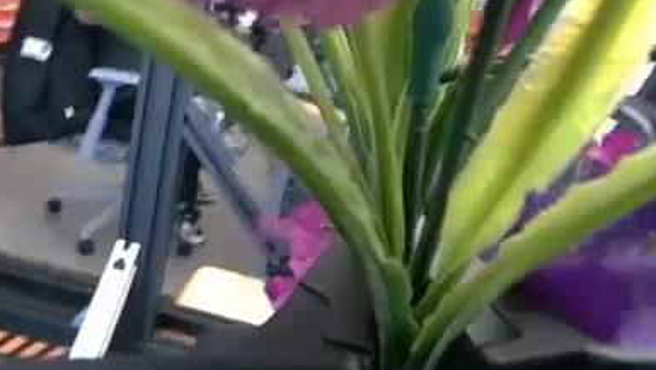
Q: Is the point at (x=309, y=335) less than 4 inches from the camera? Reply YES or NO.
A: YES
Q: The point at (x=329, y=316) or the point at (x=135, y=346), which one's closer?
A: The point at (x=329, y=316)
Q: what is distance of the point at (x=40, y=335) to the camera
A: About 18.3 inches
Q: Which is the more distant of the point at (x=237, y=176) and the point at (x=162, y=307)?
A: The point at (x=162, y=307)
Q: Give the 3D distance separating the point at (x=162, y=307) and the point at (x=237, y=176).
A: About 6.4 inches
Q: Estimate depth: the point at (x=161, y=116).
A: About 16.4 inches
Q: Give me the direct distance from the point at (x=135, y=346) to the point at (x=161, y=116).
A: About 8.0 inches
